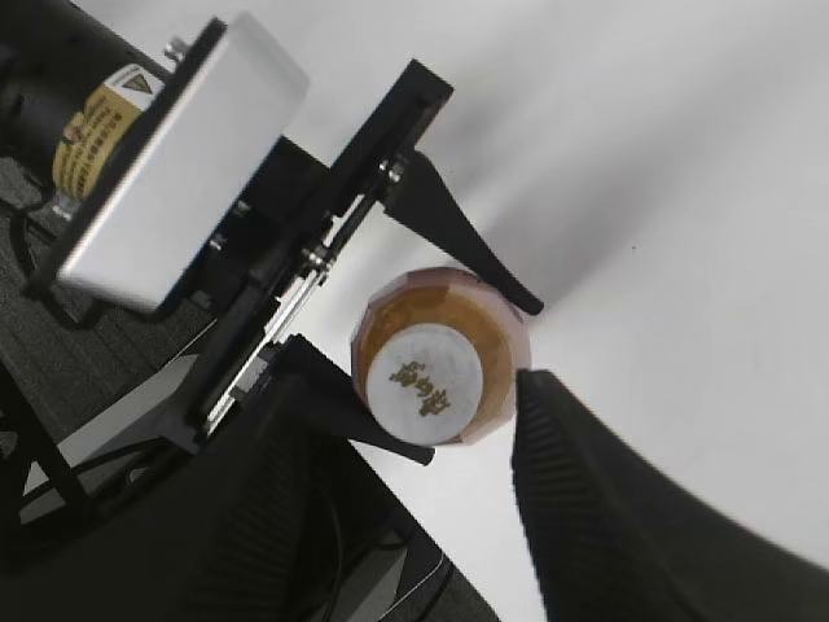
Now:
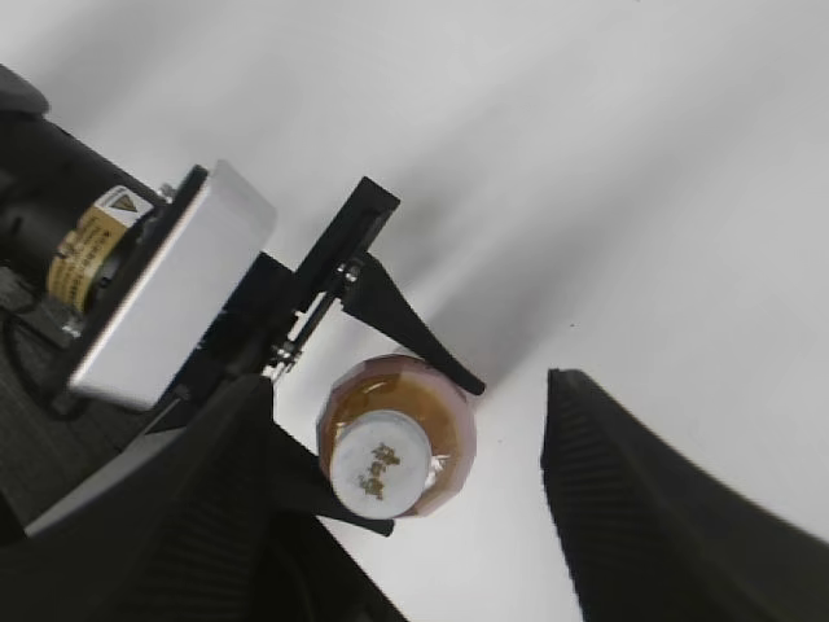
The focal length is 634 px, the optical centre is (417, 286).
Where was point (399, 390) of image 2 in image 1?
[446, 305]
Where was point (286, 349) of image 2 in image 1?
[319, 254]
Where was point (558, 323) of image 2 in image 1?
[619, 246]
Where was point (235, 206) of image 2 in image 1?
[255, 65]
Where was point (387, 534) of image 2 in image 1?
[426, 463]
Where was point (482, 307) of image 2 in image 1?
[534, 227]
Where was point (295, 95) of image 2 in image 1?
out of view
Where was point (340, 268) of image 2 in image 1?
[381, 166]
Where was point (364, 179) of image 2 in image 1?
[413, 63]
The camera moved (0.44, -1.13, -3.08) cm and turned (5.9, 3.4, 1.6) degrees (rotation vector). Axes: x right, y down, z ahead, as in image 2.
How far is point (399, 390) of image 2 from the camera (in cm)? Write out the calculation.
In image 1: (446, 305)
Lens distortion: small
With the camera's turn undone = (446, 305) rotated by (-5.9, -3.4, -1.6) degrees = (410, 370)
Shift in y = 370 - 390 = -20 px
Pixels from centre = 370 - 286 = 84 px
Depth = (focal length * move down - pixels from centre * move ahead) / shift = (634 * (-1.13) - 84 * (-3.08)) / (-20) = (-716.42 - (-258.72)) / (-20) = -457.7 / (-20) = 22.9 cm
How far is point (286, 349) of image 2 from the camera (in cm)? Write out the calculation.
In image 1: (319, 254)
Lens distortion: small
With the camera's turn undone = (319, 254) rotated by (-5.9, -3.4, -1.6) degrees = (280, 323)
Shift in y = 323 - 349 = -26 px
Pixels from centre = 323 - 286 = 37 px
Depth = (focal length * move down - pixels from centre * move ahead) / shift = (634 * (-1.13) - 37 * (-3.08)) / (-26) = (-716.42 - (-113.96)) / (-26) = -602.46 / (-26) = 23.2 cm
